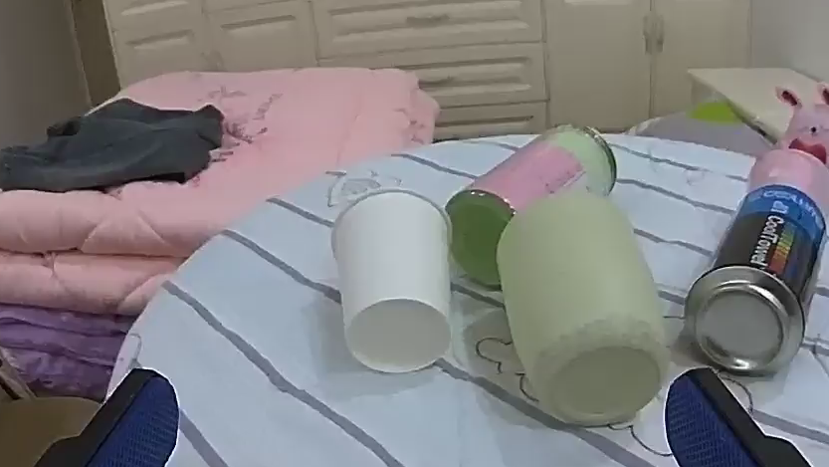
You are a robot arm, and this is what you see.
[request] which direction does the white paper cup @ (389,239) need to be dragged to reach the pale green frosted cup @ (577,280), right or left?
[reply] Right
[request] Is a gripper opening of 3 cm wide enough to fit around the white paper cup @ (389,239)? True or false?
[reply] False
